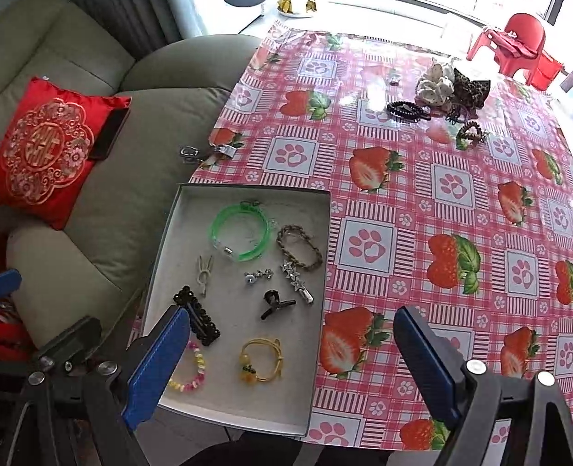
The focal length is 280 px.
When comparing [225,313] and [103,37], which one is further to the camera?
[103,37]

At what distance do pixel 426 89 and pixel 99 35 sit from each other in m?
1.065

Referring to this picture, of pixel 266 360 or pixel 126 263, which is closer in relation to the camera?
pixel 266 360

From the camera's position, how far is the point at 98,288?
0.462 m

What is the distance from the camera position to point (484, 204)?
354 mm

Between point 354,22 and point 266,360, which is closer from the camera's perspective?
point 266,360

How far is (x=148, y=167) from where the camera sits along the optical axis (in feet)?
1.801

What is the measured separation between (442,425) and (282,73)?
641 mm

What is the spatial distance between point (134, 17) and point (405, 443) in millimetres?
1301

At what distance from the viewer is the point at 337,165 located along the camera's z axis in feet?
1.312

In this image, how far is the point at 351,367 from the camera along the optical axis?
0.960 feet

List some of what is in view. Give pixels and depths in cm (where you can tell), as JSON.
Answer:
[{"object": "yellow cord bracelet", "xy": [261, 361]}, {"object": "table", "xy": [459, 205], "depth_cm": 35.7}]

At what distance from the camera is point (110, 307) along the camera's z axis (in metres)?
0.471

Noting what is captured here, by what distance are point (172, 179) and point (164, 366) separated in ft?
1.725

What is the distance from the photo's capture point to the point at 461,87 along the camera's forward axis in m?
0.417

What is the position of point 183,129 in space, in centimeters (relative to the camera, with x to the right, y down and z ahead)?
(-23.0, -23.2, 57.2)

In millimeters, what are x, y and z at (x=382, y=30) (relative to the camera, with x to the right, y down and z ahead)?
(668, -1419, 1514)

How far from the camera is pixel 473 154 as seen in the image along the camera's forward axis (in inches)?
15.37
